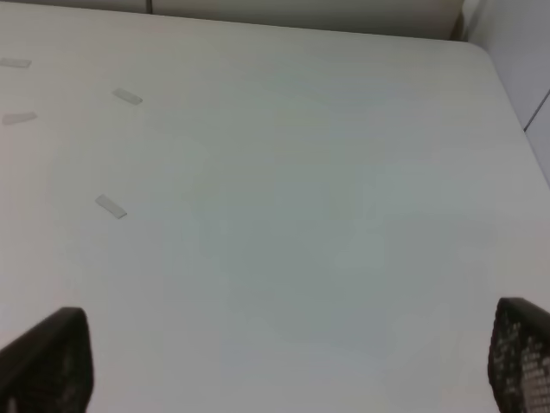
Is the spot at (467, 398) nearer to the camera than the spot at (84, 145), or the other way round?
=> The spot at (467, 398).
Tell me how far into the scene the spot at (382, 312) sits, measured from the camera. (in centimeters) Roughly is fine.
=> 41 cm.
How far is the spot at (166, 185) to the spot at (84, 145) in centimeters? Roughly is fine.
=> 9 cm.
